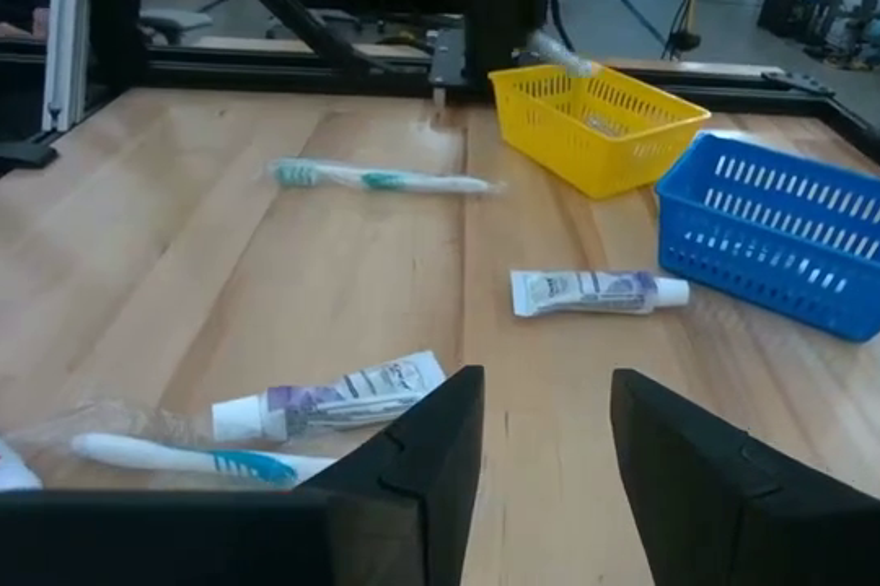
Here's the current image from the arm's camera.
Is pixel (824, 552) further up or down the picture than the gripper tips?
Down.
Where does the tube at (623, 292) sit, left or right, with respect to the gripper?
Right.
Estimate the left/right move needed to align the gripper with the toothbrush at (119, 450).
Left: 6.5in.
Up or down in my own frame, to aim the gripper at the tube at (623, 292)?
Down.
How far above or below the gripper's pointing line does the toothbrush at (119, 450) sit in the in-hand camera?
Down: 3.0in.
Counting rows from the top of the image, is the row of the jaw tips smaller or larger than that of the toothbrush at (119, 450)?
Smaller.
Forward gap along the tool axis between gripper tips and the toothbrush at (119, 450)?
3.1in.
